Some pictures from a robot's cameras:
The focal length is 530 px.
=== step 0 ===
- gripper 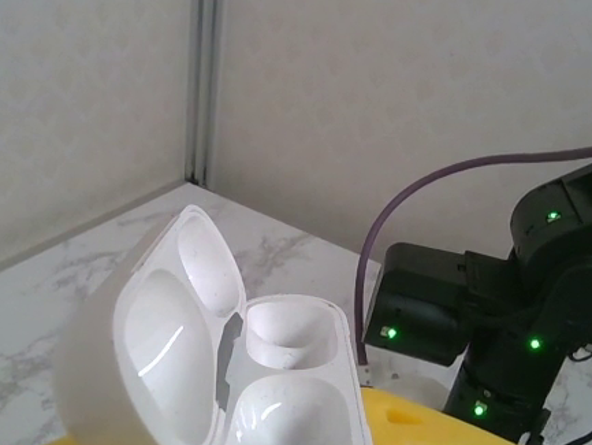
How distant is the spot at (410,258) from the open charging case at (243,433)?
28.2 cm.
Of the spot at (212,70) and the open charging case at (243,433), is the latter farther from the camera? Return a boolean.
False
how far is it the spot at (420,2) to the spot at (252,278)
40.0 cm.
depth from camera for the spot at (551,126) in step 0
64.7 cm.
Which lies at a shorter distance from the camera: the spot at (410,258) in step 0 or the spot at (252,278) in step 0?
The spot at (410,258) in step 0.
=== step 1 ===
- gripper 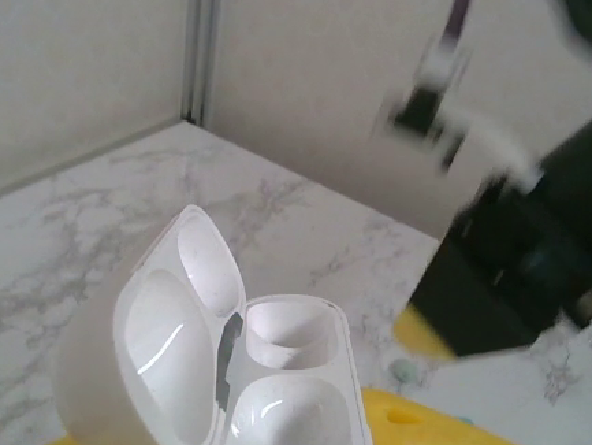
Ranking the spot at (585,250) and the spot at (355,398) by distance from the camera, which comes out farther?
The spot at (585,250).
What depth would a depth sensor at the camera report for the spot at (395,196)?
78.3 cm.
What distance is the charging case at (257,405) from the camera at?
6.9 cm.
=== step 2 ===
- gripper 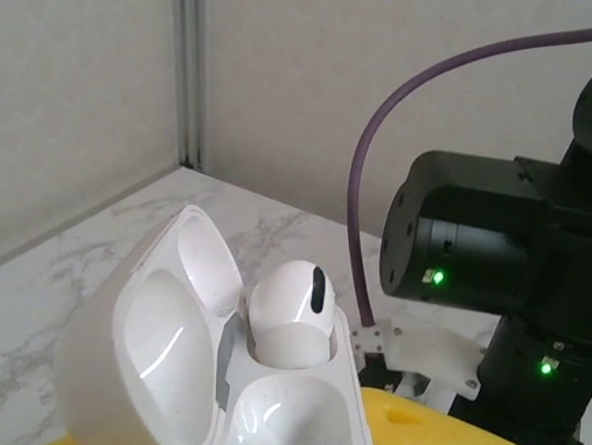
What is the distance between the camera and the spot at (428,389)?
30.6 cm.
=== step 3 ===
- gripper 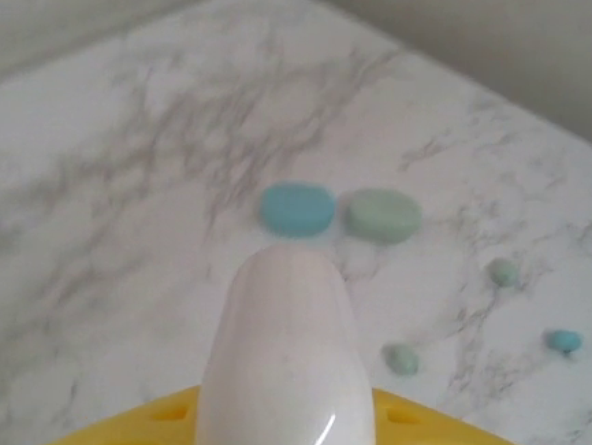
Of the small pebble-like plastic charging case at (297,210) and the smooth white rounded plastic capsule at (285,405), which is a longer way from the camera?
The small pebble-like plastic charging case.
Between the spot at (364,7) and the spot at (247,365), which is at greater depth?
The spot at (364,7).
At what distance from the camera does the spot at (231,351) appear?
7.1 cm.
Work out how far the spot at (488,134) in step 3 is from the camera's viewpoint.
57.1 cm.
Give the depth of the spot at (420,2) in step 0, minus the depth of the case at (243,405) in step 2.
60.5 cm.
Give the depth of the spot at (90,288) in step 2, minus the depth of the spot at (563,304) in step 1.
37.5 cm.
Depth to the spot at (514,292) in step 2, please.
23.7 cm.
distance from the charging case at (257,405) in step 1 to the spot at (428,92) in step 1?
19.7 cm.
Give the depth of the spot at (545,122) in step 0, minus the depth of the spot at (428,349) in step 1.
39.6 cm.
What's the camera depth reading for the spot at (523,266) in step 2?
23.3 cm.
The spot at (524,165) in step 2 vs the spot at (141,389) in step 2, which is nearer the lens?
The spot at (141,389) in step 2.
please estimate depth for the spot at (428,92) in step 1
23.7 cm.
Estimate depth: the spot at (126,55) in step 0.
71.9 cm.
